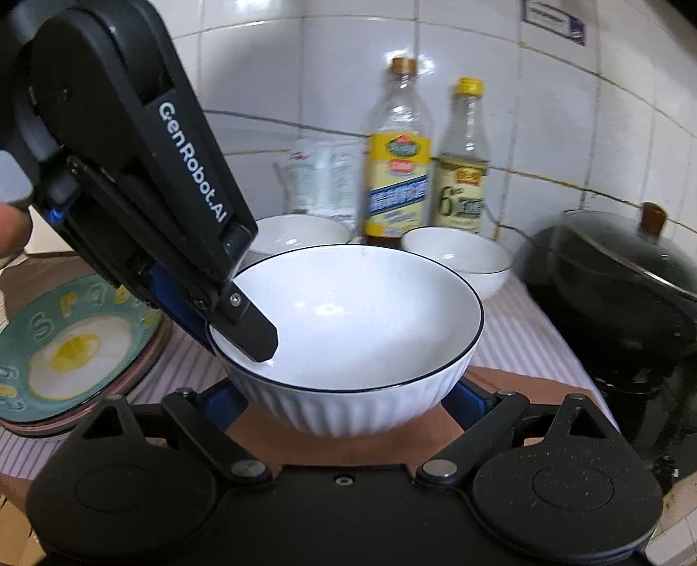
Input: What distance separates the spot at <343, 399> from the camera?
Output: 9.2 centimeters
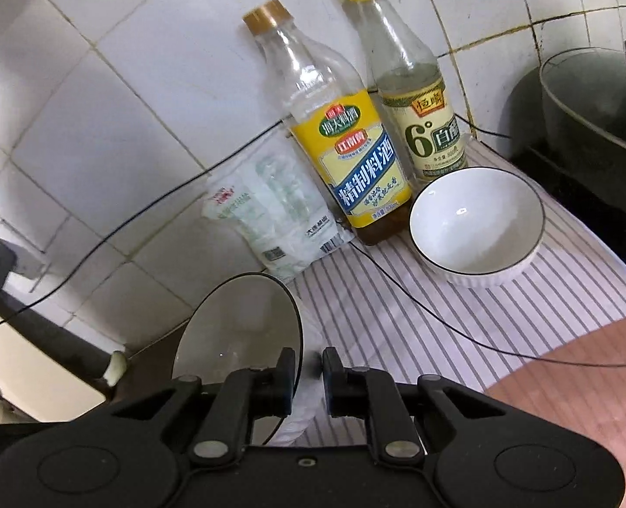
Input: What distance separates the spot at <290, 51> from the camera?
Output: 19.9 centimeters
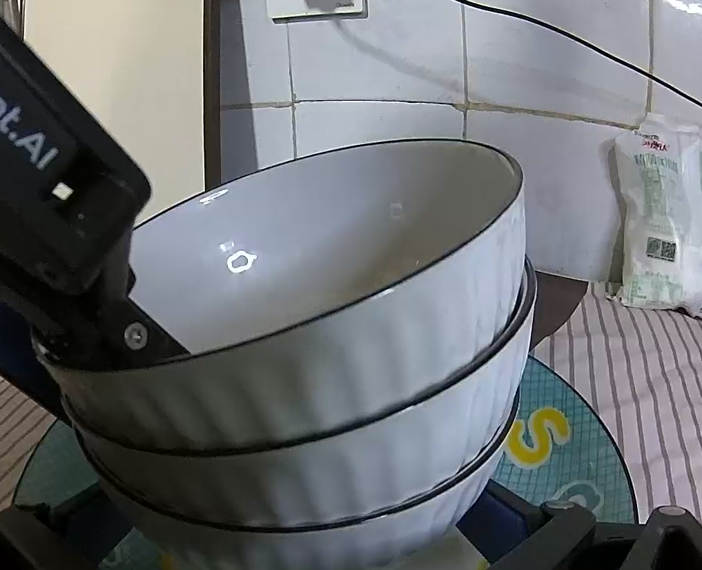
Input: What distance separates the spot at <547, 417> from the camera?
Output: 15.4 centimeters
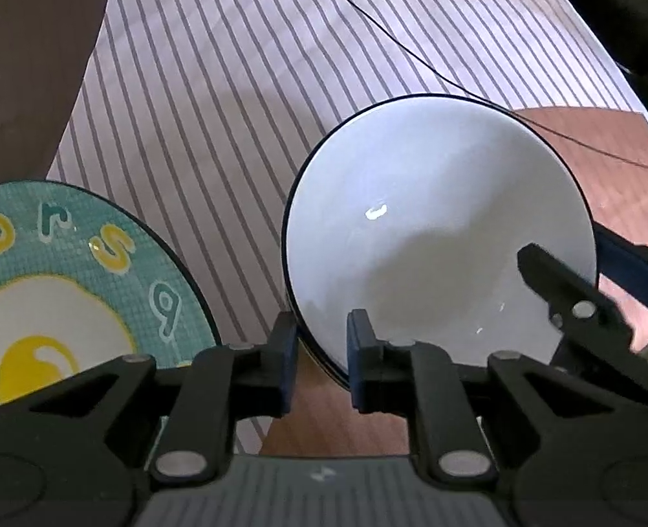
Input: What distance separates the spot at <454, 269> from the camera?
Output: 20.8 centimeters
